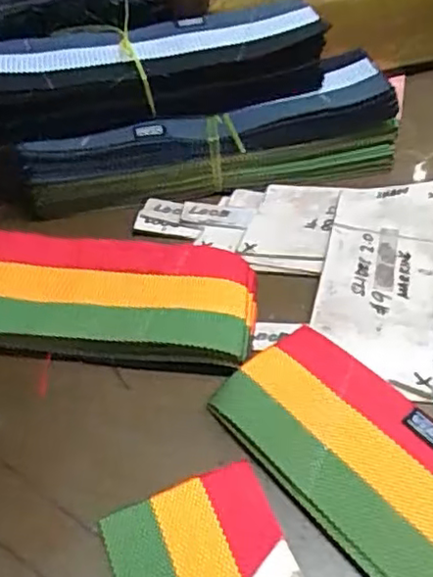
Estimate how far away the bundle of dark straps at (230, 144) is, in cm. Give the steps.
Edges: (27, 204), (398, 101)
Real size: about 29.6 cm
Apparent size = sqrt((398 - 27)^2 + (204 - 101)^2) = 385 px
Focal length: about 640 px
Distance = focal length * real size / apparent size = 640 * 29.6 / 385 = 49.2 cm
